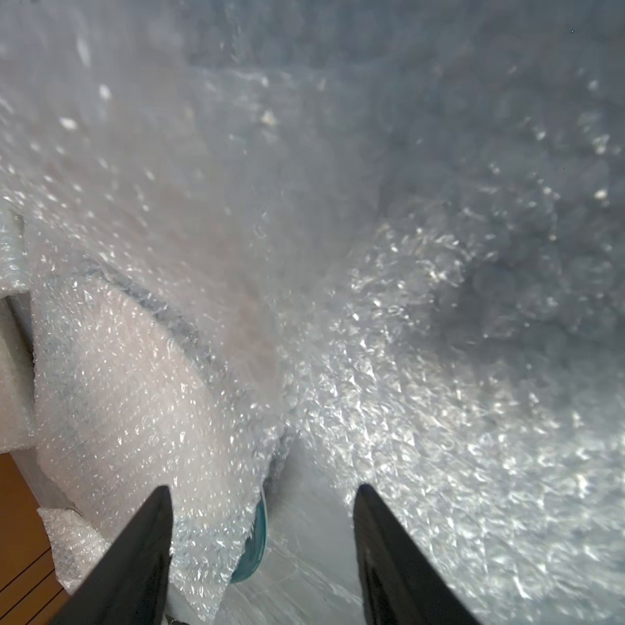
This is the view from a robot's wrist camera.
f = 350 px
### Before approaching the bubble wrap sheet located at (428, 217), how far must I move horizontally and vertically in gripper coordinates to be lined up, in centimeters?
right: 4.7 and up: 6.4

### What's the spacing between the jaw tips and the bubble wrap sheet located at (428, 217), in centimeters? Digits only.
8.9

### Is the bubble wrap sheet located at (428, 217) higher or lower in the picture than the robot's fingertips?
higher

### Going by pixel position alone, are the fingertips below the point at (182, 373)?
yes

